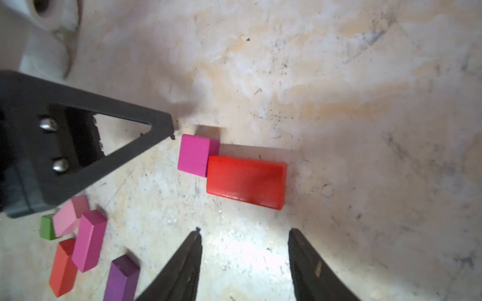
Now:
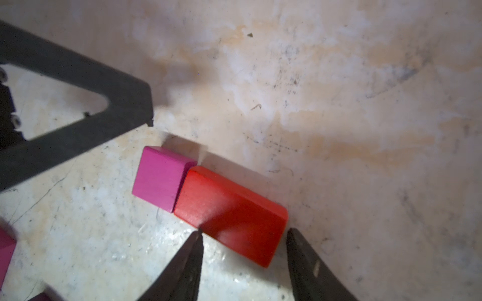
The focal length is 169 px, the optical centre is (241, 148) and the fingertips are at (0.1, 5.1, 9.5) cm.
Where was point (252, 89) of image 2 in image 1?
[253, 78]
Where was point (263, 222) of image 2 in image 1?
[270, 178]
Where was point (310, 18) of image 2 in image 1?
[291, 15]
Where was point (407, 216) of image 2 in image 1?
[394, 154]
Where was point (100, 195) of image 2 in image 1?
[157, 178]
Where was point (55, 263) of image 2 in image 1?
[131, 232]
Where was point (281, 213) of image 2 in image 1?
[283, 166]
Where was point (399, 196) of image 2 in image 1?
[384, 138]
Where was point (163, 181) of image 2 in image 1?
[197, 157]
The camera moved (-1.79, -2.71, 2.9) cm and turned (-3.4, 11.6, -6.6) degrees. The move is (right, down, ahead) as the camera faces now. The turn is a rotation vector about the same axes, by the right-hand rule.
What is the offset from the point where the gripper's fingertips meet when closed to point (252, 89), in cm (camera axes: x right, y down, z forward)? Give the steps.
In image 1: (253, 78)
Lens distortion: small
Corrected for the turn = (253, 78) rotated by (3.4, -11.6, 6.6) degrees = (227, 66)
Shift in x = 227 - 252 = -25 px
Pixels from centre = 227 - 241 = -14 px
Depth = (focal length × move right - pixels from centre × move ahead) / shift = (169 × (-1.79) - (-14) × 2.9) / (-25) = (-302.51 - (-40.6)) / (-25) = -261.91 / (-25) = 10.5 cm
Right of the camera ≈ 0.7 cm
Down from the camera ≈ -3.4 cm
From the fingertips = (right, down, depth) - fingertips = (0.7, -3.4, 10.5) - (0.1, 5.1, 9.5) = (0.6, -8.5, 1.0) cm
If I closed now, would that point be between the fingertips? no
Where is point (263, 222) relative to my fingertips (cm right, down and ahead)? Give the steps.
In image 1: (270, 178)
Lens distortion: small
Corrected for the turn = (270, 178) rotated by (3.4, -11.6, 6.6) degrees = (232, 169)
Shift in y = 169 - 222 = -53 px
Pixels from centre = 169 - 148 = 21 px
Depth = (focal length × move down - pixels from centre × move ahead) / shift = (169 × (-2.71) - 21 × 2.9) / (-53) = (-457.99 - 60.9) / (-53) = -518.89 / (-53) = 9.8 cm
Right of the camera ≈ 1.3 cm
Down from the camera ≈ 4.0 cm
From the fingertips = (right, down, depth) - fingertips = (1.3, 4.0, 9.8) - (0.1, 5.1, 9.5) = (1.2, -1.1, 0.3) cm
If I closed now, would that point be between the fingertips? maybe
